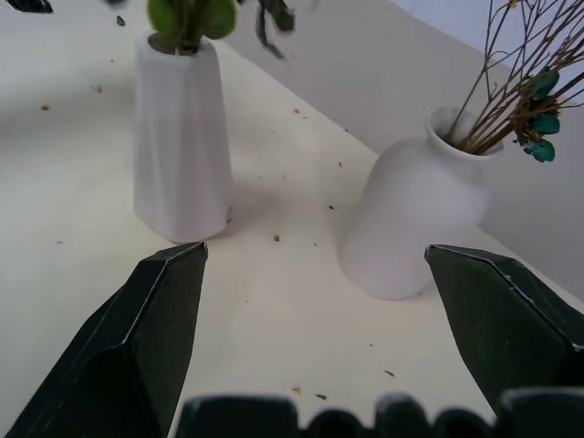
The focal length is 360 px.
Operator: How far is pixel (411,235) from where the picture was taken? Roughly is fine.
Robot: 236 mm.
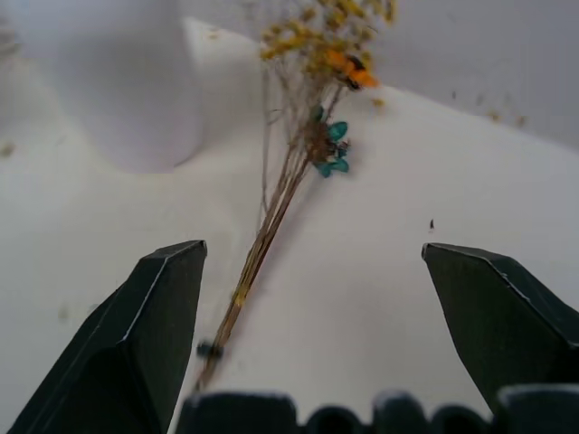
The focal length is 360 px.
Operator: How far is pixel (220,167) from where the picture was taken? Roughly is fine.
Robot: 249 mm.
